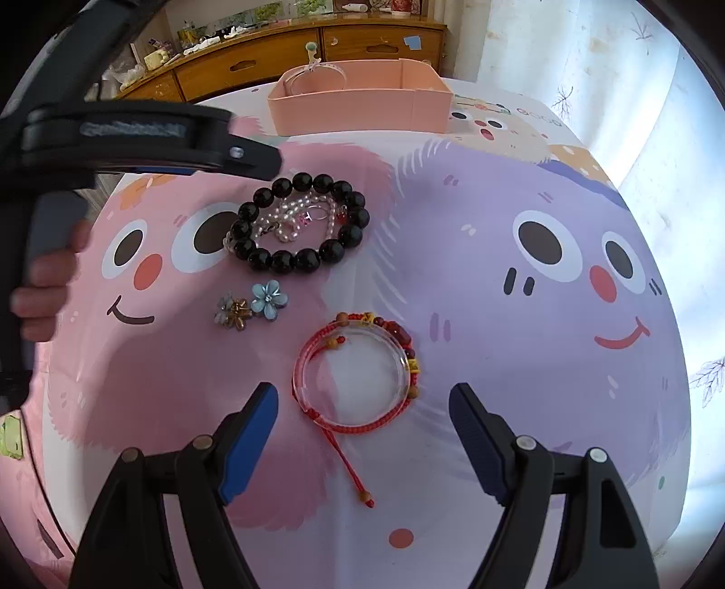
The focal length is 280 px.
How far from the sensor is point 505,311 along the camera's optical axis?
0.502 feet

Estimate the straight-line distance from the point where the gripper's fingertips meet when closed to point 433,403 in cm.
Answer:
3.7

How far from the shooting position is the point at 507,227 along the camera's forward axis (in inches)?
7.07

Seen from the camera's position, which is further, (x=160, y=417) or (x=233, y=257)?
(x=233, y=257)

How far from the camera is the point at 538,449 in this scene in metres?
0.064

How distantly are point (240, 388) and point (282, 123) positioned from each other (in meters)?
0.244

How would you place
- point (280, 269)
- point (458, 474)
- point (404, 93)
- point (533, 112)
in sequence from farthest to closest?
point (533, 112), point (404, 93), point (280, 269), point (458, 474)

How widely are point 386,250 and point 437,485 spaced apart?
14.0cm

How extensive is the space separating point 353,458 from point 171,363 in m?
0.126

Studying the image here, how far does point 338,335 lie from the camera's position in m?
0.149

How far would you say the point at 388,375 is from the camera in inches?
5.53

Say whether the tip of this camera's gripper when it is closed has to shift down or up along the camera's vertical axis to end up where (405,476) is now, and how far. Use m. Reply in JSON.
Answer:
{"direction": "down", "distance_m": 0.045}

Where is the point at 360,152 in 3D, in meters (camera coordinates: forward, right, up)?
(0.217, -0.003, 0.142)

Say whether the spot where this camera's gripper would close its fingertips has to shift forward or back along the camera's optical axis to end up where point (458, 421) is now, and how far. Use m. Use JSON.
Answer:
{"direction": "back", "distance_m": 0.030}

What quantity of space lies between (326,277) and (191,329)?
9.5cm

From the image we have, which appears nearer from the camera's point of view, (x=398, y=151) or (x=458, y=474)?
(x=458, y=474)

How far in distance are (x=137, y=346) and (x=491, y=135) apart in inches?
15.10

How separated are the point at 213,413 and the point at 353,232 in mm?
136

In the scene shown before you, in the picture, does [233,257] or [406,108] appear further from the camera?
[406,108]

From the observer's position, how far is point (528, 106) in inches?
11.36

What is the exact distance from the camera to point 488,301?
156 millimetres

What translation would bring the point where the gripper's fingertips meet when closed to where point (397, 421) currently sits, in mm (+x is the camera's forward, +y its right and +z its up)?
(2, 16, -18)

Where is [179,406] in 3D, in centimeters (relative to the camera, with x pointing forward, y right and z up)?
(13.4, -11.1, -5.7)

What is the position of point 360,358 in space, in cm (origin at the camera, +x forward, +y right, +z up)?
(14.5, -0.2, -2.4)

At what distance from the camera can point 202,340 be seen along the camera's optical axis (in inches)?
5.93

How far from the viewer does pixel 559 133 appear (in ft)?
0.843

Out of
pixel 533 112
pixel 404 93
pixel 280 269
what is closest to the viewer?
pixel 280 269
